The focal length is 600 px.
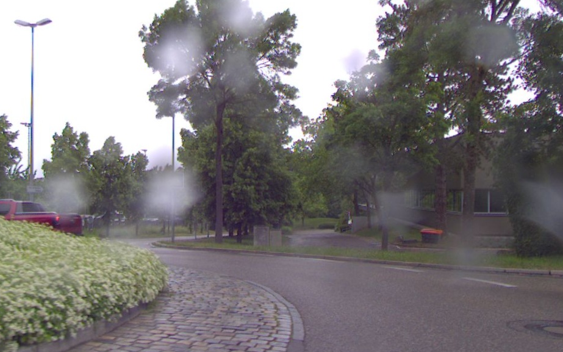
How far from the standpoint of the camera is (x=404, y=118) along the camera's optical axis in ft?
80.5

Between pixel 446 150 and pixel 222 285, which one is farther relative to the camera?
pixel 446 150

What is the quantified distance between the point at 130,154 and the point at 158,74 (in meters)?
45.3

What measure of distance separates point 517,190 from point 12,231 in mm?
21432

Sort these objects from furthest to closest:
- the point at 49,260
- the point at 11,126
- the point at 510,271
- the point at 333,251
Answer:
the point at 11,126 > the point at 333,251 > the point at 510,271 > the point at 49,260

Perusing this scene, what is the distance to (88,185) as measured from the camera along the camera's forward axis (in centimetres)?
4743

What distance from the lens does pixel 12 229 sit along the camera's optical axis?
25.7 feet

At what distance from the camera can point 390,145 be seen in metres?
27.5

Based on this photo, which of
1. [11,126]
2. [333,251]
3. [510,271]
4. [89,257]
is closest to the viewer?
[89,257]

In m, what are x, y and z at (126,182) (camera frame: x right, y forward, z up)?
(-15.18, 57.15, -0.56)

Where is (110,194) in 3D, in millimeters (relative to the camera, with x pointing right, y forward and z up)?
(-16719, 56872, -1755)

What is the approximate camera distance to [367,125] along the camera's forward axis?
2773 cm

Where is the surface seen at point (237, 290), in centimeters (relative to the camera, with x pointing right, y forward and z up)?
(-66, 881, -162)

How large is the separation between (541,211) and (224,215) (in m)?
15.6

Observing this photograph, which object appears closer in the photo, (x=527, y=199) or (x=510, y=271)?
(x=510, y=271)

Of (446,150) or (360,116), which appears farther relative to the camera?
(446,150)

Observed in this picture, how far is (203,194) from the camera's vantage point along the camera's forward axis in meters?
33.7

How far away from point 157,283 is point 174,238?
1588 cm

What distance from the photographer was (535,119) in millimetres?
23416

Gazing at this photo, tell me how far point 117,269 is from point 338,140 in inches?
804

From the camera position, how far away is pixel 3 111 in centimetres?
3687

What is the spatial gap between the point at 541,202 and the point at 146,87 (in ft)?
52.4

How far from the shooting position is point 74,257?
6.65 meters
